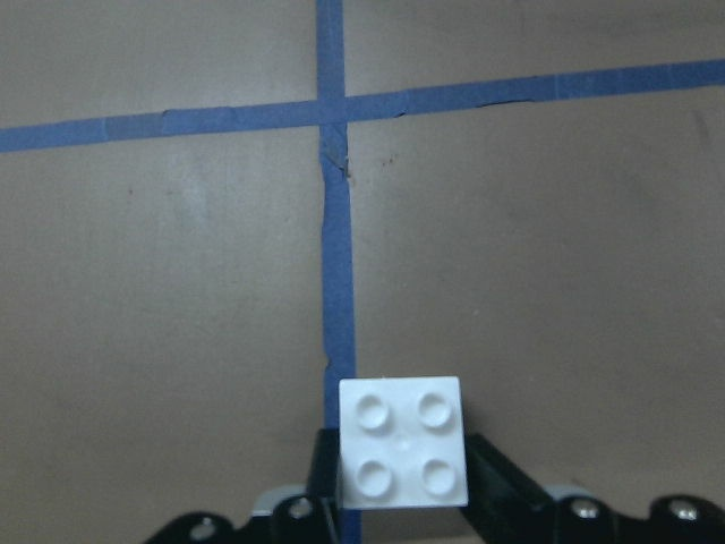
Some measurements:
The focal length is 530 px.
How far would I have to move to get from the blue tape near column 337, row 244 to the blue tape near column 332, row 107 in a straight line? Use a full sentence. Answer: The distance of the blue tape near column 337, row 244 from the blue tape near column 332, row 107 is about 2.0 inches.
